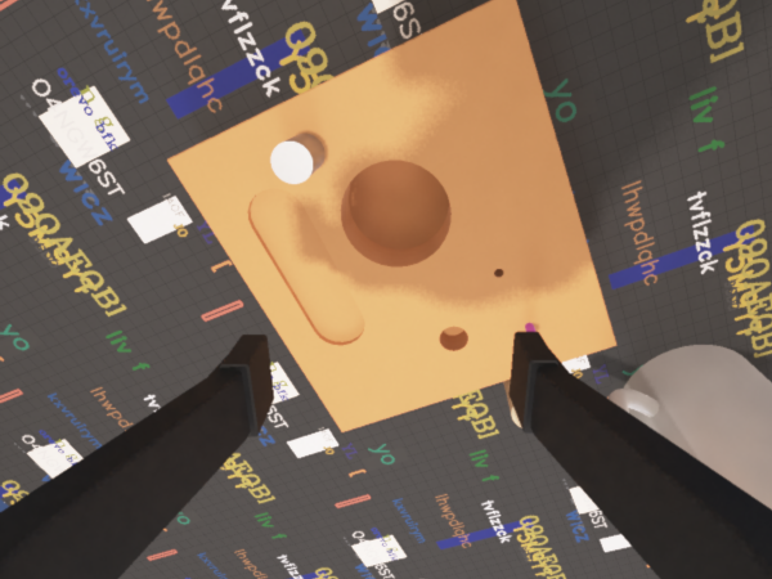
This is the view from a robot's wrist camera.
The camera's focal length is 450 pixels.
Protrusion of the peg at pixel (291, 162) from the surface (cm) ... 2.2
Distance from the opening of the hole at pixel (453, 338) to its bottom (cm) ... 1.4
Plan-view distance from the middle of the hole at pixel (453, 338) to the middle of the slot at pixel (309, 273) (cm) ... 7.7
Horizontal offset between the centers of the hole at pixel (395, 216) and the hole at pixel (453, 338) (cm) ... 6.8
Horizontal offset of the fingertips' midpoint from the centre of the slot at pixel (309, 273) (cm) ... 4.6
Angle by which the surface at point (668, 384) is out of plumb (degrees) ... 0
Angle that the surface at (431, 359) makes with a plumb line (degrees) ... 90
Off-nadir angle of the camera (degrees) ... 27
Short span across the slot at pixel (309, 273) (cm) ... 2.6
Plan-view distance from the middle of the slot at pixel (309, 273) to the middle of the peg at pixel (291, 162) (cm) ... 5.5
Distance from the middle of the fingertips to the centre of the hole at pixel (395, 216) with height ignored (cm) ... 1.8
